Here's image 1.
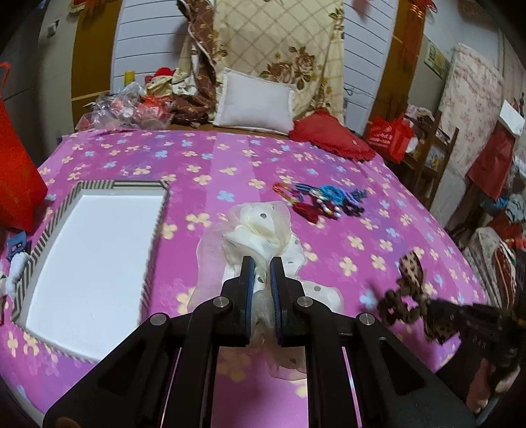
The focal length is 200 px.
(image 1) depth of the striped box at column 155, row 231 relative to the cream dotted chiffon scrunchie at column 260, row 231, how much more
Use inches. 5.0
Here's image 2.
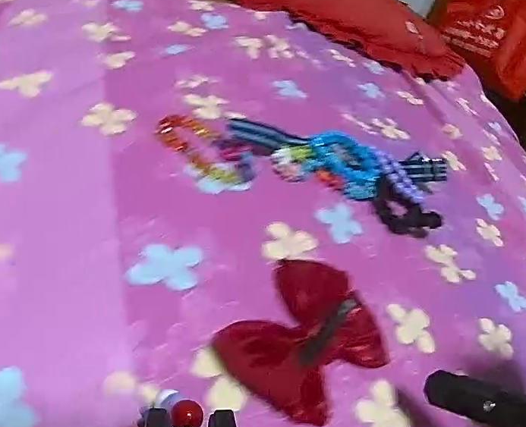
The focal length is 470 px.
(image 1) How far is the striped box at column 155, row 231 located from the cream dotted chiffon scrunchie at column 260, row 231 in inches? 7.7
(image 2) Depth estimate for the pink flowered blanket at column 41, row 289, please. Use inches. 8.3
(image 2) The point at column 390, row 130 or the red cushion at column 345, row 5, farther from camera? red cushion at column 345, row 5
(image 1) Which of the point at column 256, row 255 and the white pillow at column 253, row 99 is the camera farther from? white pillow at column 253, row 99
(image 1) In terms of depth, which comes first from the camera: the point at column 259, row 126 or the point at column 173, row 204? point at column 173, row 204
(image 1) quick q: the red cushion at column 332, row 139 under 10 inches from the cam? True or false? false
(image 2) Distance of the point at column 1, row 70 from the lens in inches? 13.6
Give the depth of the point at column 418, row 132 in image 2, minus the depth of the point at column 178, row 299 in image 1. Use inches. 12.6
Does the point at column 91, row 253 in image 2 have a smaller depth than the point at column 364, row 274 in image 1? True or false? true
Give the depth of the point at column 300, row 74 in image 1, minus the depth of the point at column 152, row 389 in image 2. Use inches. 29.7
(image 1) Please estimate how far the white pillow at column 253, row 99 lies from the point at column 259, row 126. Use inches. 6.2
